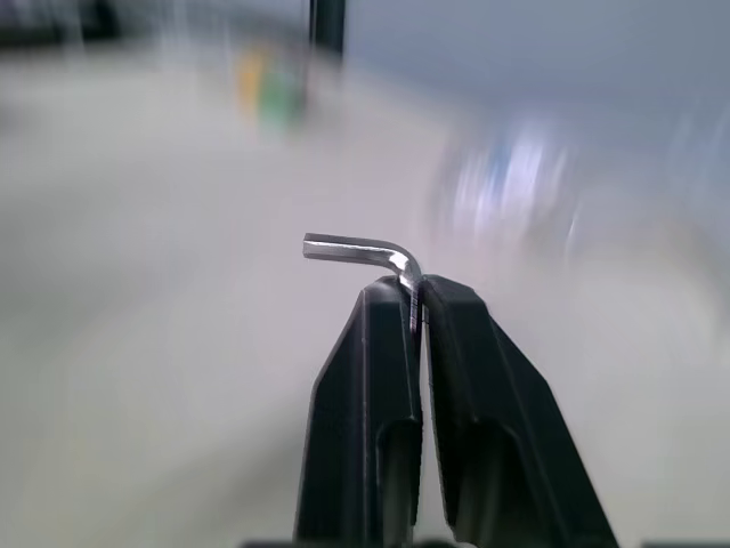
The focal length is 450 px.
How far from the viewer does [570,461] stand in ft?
0.196

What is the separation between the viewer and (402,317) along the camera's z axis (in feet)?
0.249

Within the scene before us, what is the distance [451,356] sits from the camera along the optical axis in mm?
68

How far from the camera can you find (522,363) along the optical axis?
6.8cm

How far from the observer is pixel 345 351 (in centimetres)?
7.1

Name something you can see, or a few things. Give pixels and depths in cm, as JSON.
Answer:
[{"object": "loose hex key", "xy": [356, 247], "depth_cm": 10.3}]

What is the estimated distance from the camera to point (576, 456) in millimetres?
60

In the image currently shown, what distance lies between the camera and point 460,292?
83mm

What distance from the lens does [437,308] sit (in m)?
0.078
